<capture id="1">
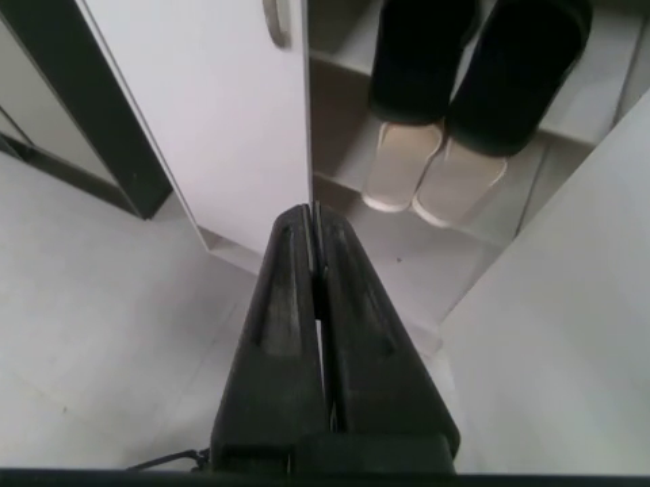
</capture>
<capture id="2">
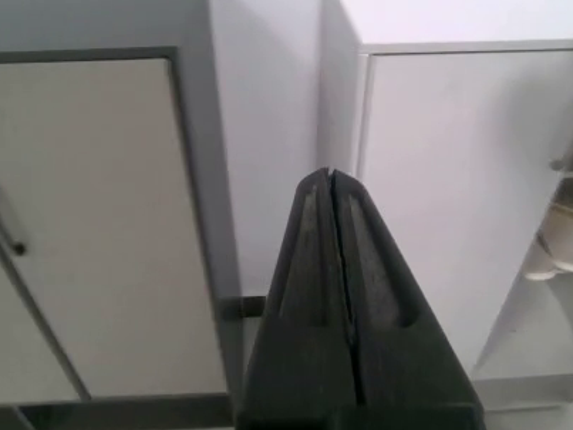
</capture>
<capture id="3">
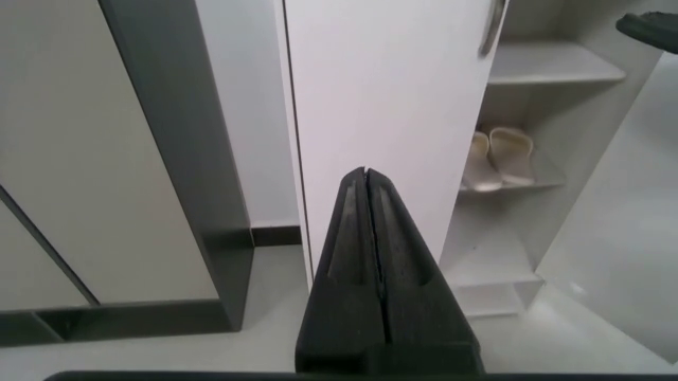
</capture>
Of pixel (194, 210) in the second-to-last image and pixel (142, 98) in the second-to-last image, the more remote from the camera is pixel (194, 210) in the second-to-last image.
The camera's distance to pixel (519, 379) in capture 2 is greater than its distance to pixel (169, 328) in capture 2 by sixteen centimetres.
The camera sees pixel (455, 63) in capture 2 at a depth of forty-two centimetres.
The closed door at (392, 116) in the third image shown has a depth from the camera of forty-four centimetres.
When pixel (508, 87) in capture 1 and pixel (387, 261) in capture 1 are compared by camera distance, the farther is pixel (387, 261) in capture 1.
